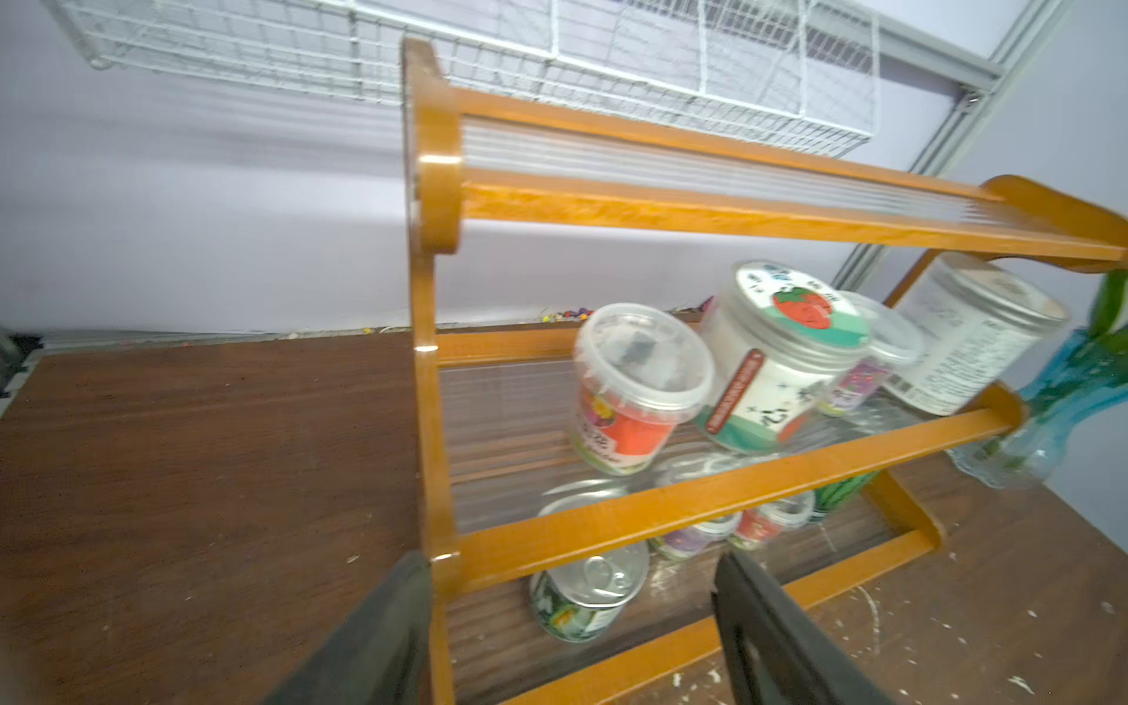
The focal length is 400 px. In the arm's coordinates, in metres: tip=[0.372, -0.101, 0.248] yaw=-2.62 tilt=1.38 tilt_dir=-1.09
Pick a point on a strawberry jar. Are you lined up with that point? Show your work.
Strawberry jar: pixel (785, 333)
Spot straight below the gripper: below the picture
Offset right in the picture ≈ 0.111 m
Offset up in the picture ≈ 0.119 m
Picture right, in the arm's axes = (cos(yaw), sin(yaw)) = (cos(-2.62), sin(-2.62)) = (-0.867, -0.498)
Picture up, in the arm's axes = (-sin(yaw), cos(yaw)) = (0.498, -0.867)
Move = offset right * picture right + offset up * picture up = 0.111 * (-0.867, -0.498) + 0.119 * (0.498, -0.867) = (-0.037, -0.158) m
Target = tip + move = (0.372, -0.101) + (-0.037, -0.158) = (0.335, -0.259) m
Distance to move = sqrt((-0.037)^2 + (-0.158)^2) = 0.162 m
Lined up (within 0.02 m)? 0.162 >= 0.02, so no
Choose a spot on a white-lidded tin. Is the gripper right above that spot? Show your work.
White-lidded tin: pixel (981, 314)
Spot straight below the gripper: below the picture
Offset right in the picture ≈ 0.298 m
Offset up in the picture ≈ 0.192 m
Picture right, in the arm's axes = (cos(yaw), sin(yaw)) = (cos(-2.62), sin(-2.62)) = (-0.867, -0.498)
Picture up, in the arm's axes = (-sin(yaw), cos(yaw)) = (0.498, -0.867)
Move = offset right * picture right + offset up * picture up = 0.298 * (-0.867, -0.498) + 0.192 * (0.498, -0.867) = (-0.163, -0.315) m
Target = tip + move = (0.372, -0.101) + (-0.163, -0.315) = (0.209, -0.416) m
Distance to move = sqrt((-0.163)^2 + (-0.315)^2) = 0.355 m
Lined up (within 0.02 m)? 0.355 >= 0.02, so no
